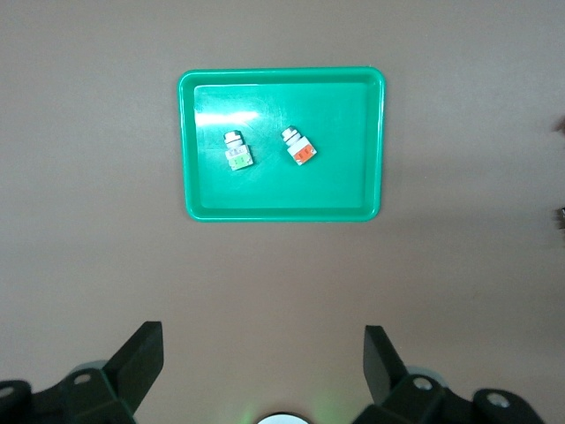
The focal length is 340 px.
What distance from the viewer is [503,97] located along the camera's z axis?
569 millimetres

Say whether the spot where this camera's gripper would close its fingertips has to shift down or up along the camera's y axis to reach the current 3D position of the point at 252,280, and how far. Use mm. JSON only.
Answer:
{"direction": "down", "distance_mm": 61}

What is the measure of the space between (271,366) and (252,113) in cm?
49.3

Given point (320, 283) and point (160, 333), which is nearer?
point (160, 333)

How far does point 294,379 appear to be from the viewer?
699 mm

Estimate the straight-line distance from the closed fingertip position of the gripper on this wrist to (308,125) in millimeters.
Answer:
478

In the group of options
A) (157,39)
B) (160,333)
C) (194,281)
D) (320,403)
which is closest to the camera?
(160,333)

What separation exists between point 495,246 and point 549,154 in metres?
0.181

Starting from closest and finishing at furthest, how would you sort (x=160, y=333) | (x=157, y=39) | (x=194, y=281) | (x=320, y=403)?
(x=160, y=333)
(x=157, y=39)
(x=194, y=281)
(x=320, y=403)

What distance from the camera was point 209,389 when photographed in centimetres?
70.9

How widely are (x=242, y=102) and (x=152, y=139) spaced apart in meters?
0.171

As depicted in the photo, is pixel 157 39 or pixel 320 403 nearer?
pixel 157 39

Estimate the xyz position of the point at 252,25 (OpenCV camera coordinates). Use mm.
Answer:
(-54, -311, 555)

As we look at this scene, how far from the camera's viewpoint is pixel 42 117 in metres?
0.595

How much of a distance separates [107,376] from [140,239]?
0.571m

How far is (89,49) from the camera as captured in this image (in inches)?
22.39

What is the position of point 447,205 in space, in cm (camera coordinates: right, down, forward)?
(29.0, -1.9, 61.2)

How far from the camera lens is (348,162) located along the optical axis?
23.55 inches

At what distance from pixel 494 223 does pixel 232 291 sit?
50.1 centimetres

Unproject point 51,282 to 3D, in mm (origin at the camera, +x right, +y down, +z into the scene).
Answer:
(-458, 130, 665)

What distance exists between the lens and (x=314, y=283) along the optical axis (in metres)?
0.651

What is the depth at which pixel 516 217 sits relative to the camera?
2.012 ft

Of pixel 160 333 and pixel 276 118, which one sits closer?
pixel 160 333

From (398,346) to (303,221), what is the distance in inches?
12.74

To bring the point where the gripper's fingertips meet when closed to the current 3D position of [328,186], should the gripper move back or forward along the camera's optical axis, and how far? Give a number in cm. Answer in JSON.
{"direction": "forward", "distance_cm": 44.5}

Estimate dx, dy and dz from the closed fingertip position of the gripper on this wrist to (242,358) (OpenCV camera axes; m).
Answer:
(-0.077, 0.226, 0.527)

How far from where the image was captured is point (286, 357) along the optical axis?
2.256 feet
